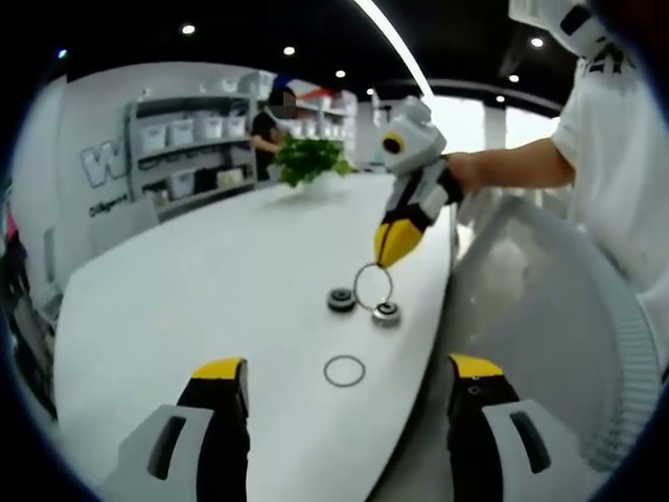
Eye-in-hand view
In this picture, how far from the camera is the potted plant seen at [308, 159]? I'd estimate 850 millimetres.
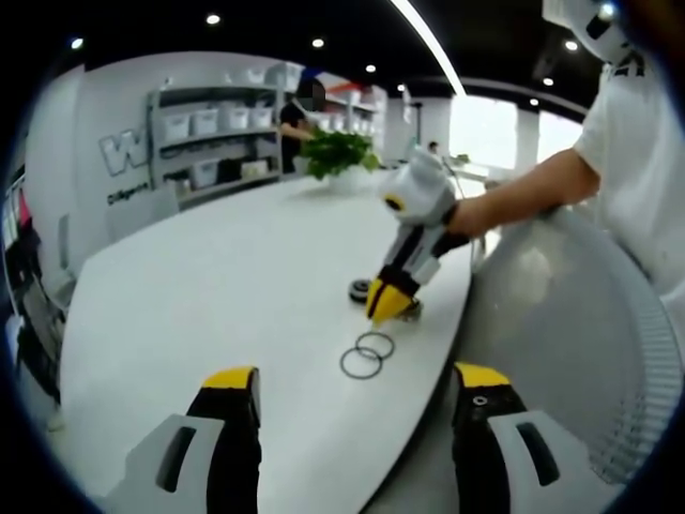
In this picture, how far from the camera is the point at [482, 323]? I'd estimate 274 millimetres.
